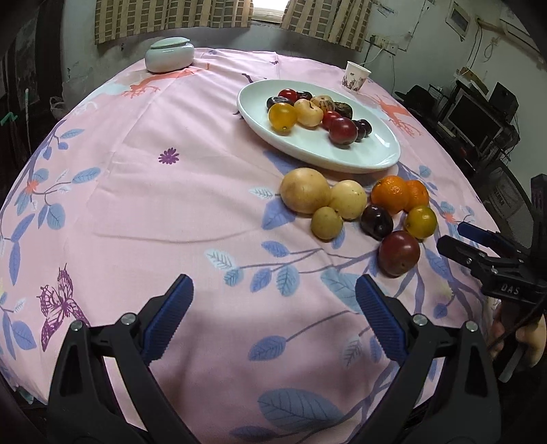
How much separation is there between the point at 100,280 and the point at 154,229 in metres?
0.07

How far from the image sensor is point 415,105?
3.169 ft

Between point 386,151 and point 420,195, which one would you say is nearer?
point 420,195

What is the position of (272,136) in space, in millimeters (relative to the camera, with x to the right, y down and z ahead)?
(-1, -83, 207)

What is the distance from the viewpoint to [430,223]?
18.6cm

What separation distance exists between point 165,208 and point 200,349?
0.393 ft

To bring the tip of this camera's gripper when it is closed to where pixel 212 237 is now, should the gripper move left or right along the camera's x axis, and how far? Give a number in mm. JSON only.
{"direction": "left", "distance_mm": 48}

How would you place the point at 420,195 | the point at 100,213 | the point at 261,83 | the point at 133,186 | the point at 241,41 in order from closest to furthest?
1. the point at 100,213
2. the point at 133,186
3. the point at 420,195
4. the point at 261,83
5. the point at 241,41

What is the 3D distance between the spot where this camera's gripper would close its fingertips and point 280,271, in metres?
0.03

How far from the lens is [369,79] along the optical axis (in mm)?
635

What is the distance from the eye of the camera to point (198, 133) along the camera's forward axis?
0.24 meters

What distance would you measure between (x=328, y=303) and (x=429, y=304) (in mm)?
114

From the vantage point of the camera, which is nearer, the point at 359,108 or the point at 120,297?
the point at 120,297

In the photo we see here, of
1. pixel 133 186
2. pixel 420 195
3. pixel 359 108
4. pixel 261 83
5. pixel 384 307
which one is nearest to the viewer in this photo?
pixel 384 307

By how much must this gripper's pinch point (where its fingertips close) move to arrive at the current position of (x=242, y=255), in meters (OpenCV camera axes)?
(-0.024, -0.005, 0.026)

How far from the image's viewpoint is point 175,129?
0.778 feet

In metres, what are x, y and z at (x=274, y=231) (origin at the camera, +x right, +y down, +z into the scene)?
(0.001, 0.012, 0.175)

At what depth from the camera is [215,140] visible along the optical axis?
0.23m

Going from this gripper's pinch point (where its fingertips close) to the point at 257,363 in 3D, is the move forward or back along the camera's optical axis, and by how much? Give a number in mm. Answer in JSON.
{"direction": "back", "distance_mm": 24}

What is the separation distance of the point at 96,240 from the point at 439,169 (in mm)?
539

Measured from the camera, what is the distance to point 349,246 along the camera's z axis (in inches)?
7.08

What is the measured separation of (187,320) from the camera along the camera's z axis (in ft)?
0.39

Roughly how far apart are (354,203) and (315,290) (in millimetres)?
87

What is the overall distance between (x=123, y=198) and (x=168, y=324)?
146mm

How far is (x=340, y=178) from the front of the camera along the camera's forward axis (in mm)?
232

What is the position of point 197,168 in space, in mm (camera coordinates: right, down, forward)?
(-79, -50, 205)

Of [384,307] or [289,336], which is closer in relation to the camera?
[384,307]
